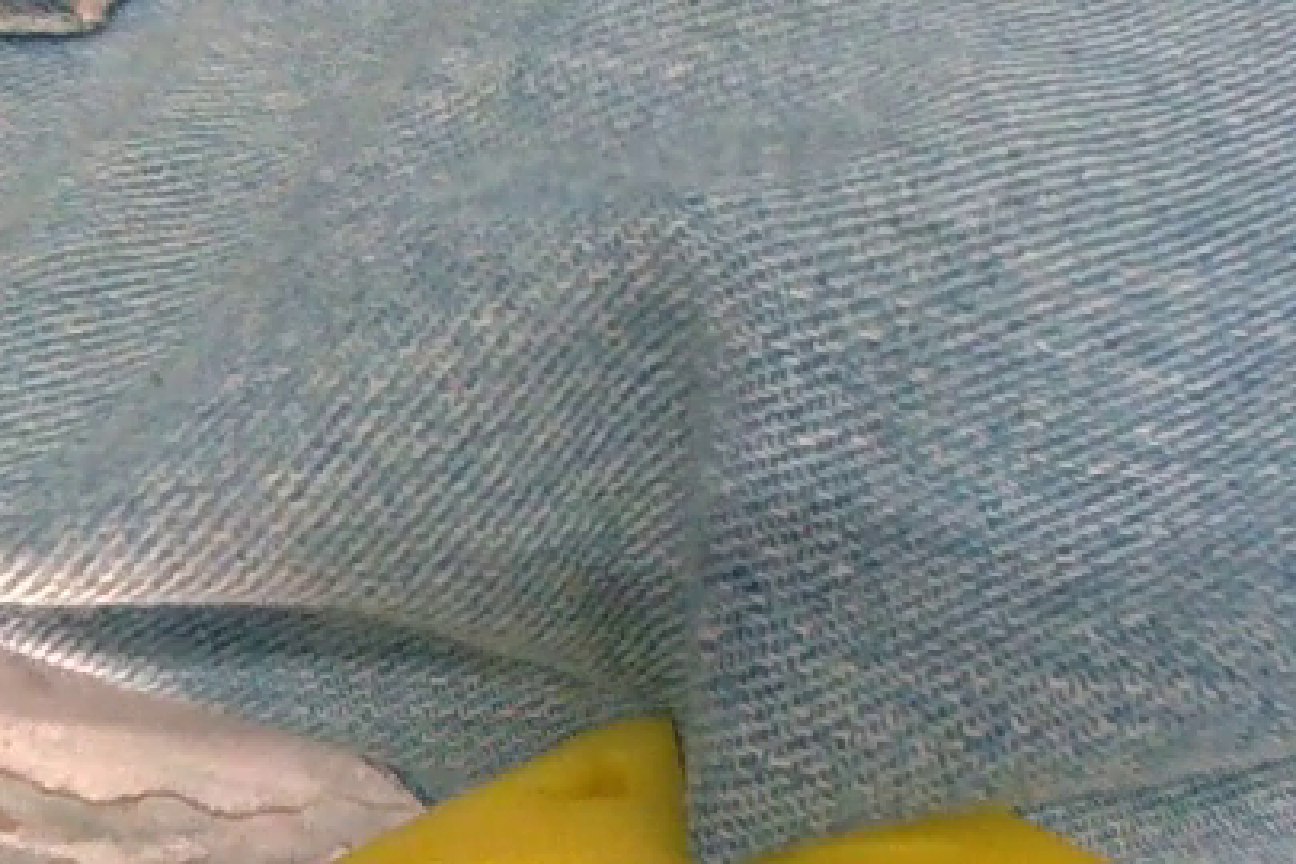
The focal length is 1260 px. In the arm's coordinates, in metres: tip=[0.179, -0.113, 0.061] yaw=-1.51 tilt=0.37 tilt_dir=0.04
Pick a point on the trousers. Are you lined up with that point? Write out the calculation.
Trousers: pixel (916, 193)
Going straight down, the gripper lands at: (689, 599)
Gap right in the picture ≈ 0.016 m
Gap up in the picture ≈ 0.044 m
Picture right, in the arm's axes = (cos(yaw), sin(yaw)) = (cos(-1.51), sin(-1.51)) = (0.061, -0.998)
Picture up, in the arm's axes = (-sin(yaw), cos(yaw)) = (0.998, 0.061)
Move = gap right × picture right + gap up × picture up = 0.016 × (0.061, -0.998) + 0.044 × (0.998, 0.061) = (0.045, -0.013) m
New position = tip + move = (0.179, -0.113) + (0.045, -0.013) = (0.224, -0.126) m
Distance to move = √(0.045² + (-0.013)²) = 0.047 m
Lined up (within 0.02 m)? 0.047 ≥ 0.02, so no
